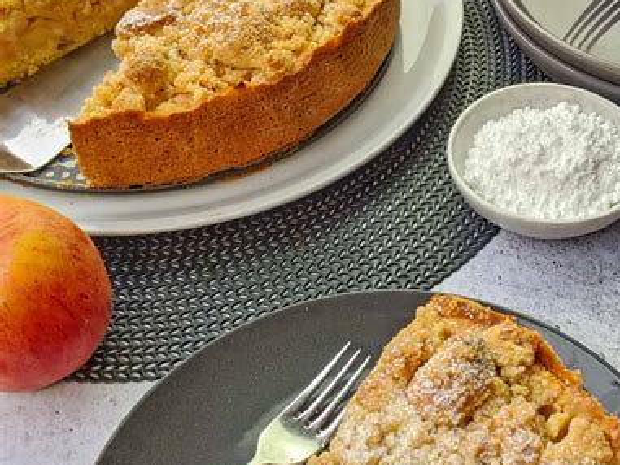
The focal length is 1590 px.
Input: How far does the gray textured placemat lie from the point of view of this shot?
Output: 27.6 inches.
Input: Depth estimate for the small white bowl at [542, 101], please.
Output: 28.1 inches.
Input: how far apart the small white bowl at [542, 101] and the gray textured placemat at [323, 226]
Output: 4.5 inches.
